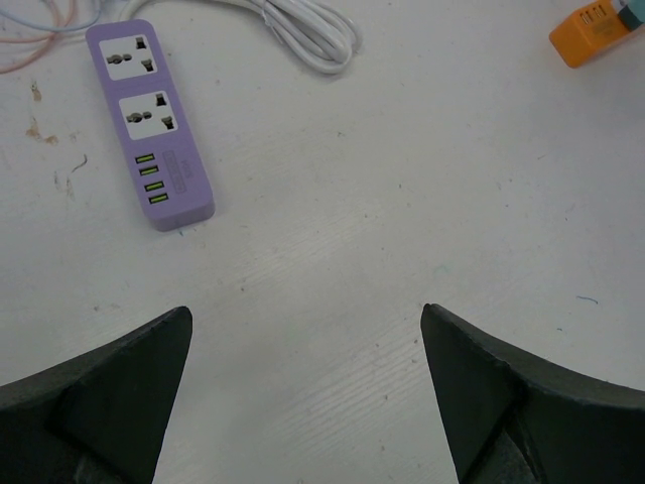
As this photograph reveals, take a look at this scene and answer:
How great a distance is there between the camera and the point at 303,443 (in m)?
0.28

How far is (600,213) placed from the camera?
15.41 inches

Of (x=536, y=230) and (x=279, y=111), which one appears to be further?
(x=536, y=230)

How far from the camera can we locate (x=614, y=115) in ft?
1.40

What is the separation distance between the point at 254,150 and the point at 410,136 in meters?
0.14

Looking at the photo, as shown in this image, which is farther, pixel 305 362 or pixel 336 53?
pixel 336 53

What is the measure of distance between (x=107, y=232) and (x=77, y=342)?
0.08 m

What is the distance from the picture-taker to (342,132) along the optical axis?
347mm

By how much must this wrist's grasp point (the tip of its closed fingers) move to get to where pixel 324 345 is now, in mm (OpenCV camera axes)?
(4, 52, 154)

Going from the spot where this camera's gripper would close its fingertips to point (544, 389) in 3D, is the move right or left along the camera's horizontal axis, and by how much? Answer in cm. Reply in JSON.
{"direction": "right", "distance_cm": 4.7}

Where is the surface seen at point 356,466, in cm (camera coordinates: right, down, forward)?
(2.0, 16.3, 28.7)

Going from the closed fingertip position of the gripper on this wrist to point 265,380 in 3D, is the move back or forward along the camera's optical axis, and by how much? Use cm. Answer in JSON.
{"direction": "forward", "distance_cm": 13.9}

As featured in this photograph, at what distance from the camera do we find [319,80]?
0.35 m

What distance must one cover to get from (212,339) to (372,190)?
0.18 m

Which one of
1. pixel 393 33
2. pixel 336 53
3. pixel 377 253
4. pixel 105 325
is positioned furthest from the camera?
pixel 393 33

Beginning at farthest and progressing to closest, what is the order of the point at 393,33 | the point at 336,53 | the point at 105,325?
the point at 393,33 → the point at 336,53 → the point at 105,325

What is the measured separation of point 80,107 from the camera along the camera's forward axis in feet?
0.99

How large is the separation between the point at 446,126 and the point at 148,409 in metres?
0.35

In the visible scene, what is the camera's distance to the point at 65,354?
0.26 meters

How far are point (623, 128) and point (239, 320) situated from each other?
45.0 centimetres

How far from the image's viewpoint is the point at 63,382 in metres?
0.08

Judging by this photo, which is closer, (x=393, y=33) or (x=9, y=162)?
(x=9, y=162)

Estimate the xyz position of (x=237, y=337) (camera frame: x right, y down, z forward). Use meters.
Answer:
(-0.068, 0.068, 0.289)

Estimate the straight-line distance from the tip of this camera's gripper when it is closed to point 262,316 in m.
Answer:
0.16

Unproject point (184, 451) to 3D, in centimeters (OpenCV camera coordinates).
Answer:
(-9.8, 14.0, 26.5)

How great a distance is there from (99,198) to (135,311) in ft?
0.29

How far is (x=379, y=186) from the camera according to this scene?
1.127 ft
